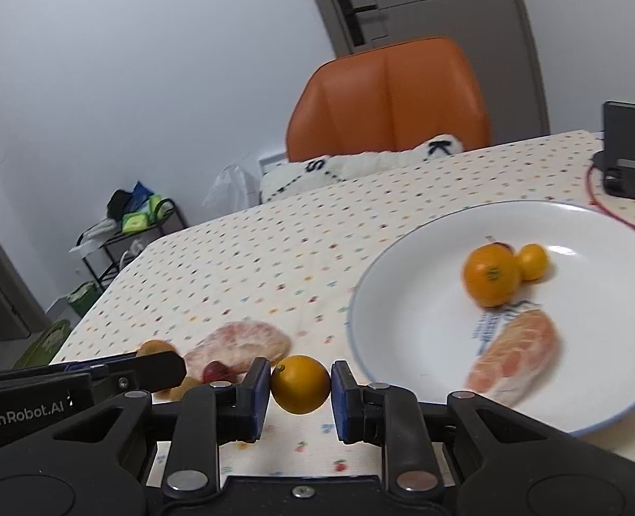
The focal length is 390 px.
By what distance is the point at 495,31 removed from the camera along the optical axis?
1.377m

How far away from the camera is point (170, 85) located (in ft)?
5.439

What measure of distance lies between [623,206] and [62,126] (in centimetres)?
237.9

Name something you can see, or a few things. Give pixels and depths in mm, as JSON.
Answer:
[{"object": "small yellow fruit", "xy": [532, 260], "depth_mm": 240}, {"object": "small yellow-orange fruit", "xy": [300, 385], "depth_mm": 127}, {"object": "white plate", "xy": [397, 264], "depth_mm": 279}]

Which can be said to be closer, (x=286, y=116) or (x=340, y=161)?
(x=340, y=161)

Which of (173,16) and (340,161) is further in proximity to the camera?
(173,16)

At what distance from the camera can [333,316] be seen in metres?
0.302

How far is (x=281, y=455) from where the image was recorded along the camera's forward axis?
207 mm

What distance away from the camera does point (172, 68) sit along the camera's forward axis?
5.281 feet

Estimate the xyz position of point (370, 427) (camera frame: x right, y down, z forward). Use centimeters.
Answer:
(1.4, 4.4, 9.5)

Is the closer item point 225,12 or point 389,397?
point 389,397

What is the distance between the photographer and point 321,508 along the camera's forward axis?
50 mm

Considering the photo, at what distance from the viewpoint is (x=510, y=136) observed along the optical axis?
5.324 ft

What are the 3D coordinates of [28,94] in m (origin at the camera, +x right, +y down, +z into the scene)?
(-1.668, -0.979, 1.673)

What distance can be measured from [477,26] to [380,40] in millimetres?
443

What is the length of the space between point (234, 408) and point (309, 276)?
10.64 inches

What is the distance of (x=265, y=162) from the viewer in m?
1.814

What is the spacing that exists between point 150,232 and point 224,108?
725 millimetres
